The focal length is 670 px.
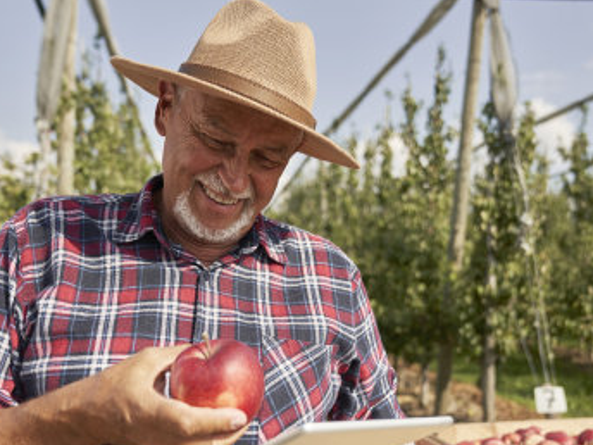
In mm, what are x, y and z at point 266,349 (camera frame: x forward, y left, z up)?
(1485, 67, -282)

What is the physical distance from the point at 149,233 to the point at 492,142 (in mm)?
5042

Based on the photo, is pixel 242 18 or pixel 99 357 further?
pixel 242 18

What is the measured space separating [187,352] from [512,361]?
43.2ft

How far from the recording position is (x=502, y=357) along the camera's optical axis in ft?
21.9

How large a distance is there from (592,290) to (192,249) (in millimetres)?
11536

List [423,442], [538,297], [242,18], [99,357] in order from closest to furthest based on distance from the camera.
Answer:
[99,357]
[242,18]
[423,442]
[538,297]

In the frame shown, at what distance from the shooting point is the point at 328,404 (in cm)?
152

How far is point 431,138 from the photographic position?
8.80 meters

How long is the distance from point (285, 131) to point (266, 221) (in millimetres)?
286

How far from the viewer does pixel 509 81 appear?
17.3ft

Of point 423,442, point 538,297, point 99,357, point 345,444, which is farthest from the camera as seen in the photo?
point 538,297

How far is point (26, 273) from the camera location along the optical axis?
1401 mm

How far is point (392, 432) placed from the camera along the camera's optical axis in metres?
1.01

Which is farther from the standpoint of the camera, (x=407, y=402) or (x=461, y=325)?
(x=407, y=402)

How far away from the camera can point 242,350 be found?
115cm

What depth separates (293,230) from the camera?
5.76 feet

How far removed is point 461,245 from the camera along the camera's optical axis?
648 cm

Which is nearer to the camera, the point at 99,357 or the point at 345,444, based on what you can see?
the point at 345,444

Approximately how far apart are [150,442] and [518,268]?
543 centimetres

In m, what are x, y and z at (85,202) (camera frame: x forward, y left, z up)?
(1.60, 0.49, 0.04)

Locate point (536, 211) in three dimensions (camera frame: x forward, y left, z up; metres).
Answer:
(6.64, -2.40, 0.11)

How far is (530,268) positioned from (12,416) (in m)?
5.04
